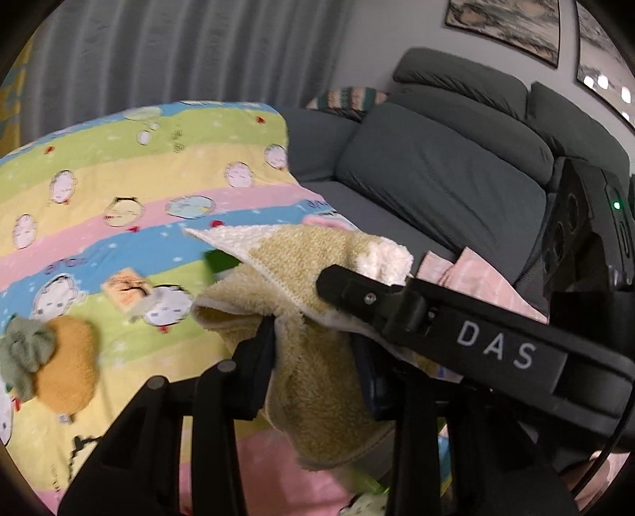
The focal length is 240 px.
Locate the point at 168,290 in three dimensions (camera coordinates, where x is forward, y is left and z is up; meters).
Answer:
(0.274, 0.196, -0.039)

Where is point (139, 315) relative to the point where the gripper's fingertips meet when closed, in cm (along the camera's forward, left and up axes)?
(9.6, 21.4, -3.1)

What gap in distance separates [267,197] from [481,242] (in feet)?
1.83

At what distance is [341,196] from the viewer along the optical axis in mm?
707

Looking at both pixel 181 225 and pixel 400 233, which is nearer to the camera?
pixel 181 225

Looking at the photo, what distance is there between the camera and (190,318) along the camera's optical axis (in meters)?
0.25

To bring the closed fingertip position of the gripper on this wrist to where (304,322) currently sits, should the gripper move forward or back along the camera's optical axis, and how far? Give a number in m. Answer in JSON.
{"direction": "back", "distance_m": 0.025}

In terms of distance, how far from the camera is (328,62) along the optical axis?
3.387 feet

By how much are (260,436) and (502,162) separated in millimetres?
870

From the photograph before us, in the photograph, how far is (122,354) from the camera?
0.19 metres

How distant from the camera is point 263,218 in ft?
1.50

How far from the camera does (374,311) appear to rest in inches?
3.36

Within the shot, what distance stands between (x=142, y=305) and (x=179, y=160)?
38.0 cm

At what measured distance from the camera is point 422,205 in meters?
0.62

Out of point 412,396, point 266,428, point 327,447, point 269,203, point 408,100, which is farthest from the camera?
point 408,100

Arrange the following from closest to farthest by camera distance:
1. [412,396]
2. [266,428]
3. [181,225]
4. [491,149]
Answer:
[412,396] < [266,428] < [181,225] < [491,149]

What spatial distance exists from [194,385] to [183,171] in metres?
0.54

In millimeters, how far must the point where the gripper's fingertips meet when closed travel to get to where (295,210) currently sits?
413

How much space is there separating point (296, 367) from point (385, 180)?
681 mm

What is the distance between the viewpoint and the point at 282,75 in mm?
934

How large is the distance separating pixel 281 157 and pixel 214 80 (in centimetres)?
55.9

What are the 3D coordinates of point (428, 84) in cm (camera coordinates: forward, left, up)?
(68.1, -42.2, 67.4)

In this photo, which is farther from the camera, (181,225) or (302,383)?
(181,225)

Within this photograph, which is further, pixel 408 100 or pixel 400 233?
pixel 408 100

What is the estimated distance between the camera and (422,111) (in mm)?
689

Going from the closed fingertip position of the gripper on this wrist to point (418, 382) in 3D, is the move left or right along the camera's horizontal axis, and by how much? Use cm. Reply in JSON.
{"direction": "right", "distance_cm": 3.3}

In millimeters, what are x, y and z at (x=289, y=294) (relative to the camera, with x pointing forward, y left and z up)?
(113, 14, -16)
